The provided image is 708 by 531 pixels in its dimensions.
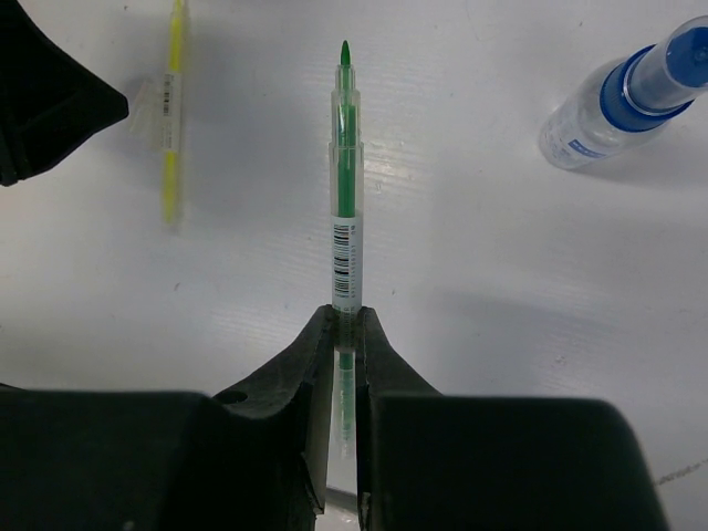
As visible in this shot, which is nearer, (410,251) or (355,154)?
(355,154)

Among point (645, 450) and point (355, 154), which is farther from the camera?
point (645, 450)

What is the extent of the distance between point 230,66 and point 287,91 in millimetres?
40

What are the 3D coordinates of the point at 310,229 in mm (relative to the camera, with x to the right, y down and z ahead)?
(-32, -20, 263)

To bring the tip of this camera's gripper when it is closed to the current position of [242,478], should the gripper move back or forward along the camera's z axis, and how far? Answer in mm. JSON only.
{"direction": "back", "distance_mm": 112}

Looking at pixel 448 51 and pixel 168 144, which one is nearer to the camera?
pixel 448 51

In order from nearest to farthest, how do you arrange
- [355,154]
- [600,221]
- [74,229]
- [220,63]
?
[355,154]
[600,221]
[220,63]
[74,229]

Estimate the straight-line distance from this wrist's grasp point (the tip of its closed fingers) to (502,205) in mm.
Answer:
131

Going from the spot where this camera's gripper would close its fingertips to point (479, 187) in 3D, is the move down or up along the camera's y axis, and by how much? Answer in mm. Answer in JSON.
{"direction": "up", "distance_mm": 60}

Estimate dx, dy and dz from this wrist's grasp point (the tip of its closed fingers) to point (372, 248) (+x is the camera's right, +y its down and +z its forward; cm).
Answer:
(1.1, -2.7, 10.8)

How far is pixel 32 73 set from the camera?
18.5 centimetres

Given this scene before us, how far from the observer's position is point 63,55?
194 millimetres

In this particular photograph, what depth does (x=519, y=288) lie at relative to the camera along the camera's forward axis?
0.792ft

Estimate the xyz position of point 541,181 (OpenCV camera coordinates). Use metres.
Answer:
(0.095, -0.043, 0.232)

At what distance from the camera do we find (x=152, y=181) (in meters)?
0.283

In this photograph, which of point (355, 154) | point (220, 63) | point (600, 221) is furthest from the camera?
point (220, 63)

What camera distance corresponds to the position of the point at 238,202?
0.890ft

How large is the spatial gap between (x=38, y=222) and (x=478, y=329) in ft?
1.021

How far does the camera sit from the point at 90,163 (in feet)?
0.956

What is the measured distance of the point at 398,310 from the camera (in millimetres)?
258

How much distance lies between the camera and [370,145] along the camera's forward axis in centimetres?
25.0

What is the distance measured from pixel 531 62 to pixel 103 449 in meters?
0.252

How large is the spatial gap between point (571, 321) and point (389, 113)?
0.503 ft

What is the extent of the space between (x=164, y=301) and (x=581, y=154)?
262mm

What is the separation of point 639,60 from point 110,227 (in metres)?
0.307

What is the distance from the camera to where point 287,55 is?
9.97 inches

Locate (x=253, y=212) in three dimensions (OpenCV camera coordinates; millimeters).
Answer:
(-68, -31, 270)
